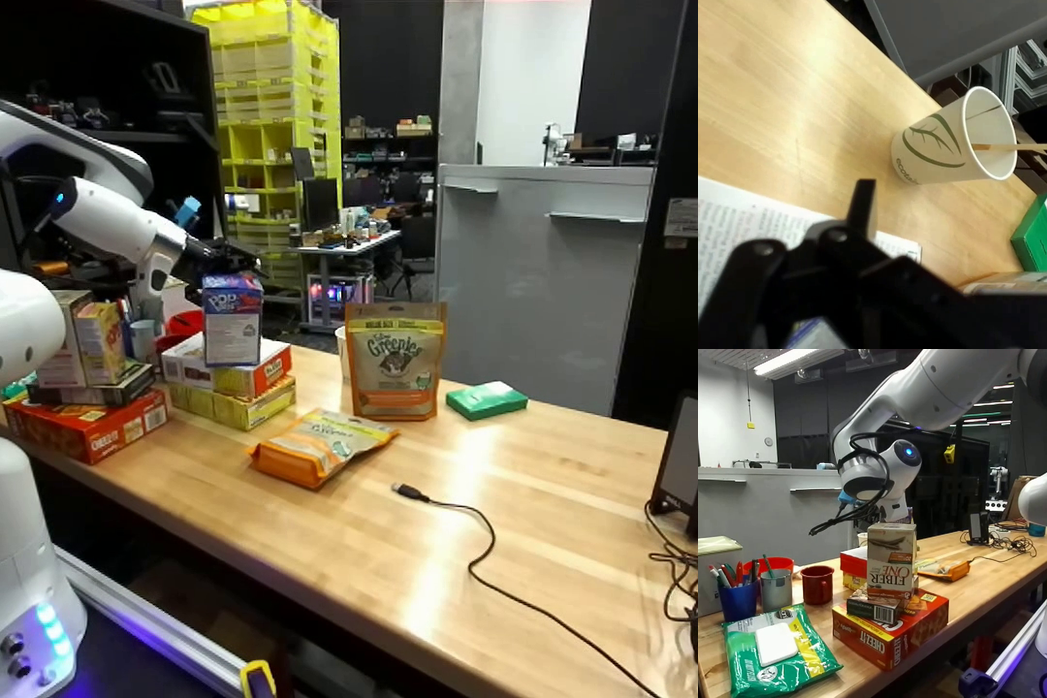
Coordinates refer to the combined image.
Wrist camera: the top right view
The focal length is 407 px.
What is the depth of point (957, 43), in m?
1.469
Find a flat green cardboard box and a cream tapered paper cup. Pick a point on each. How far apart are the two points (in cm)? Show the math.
Flat green cardboard box: at (1039, 239), depth ≈ 56.7 cm
Cream tapered paper cup: at (929, 147), depth ≈ 38.1 cm
Gap in the image plane ≈ 20.5 cm
Depth gap = 56.7 - 38.1 = 18.6 cm
Distance = √(gap in the image plane² + depth gap²) = √(20.5² + 18.6²) = 27.7 cm
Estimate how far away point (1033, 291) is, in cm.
37.7
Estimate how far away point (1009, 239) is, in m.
0.551
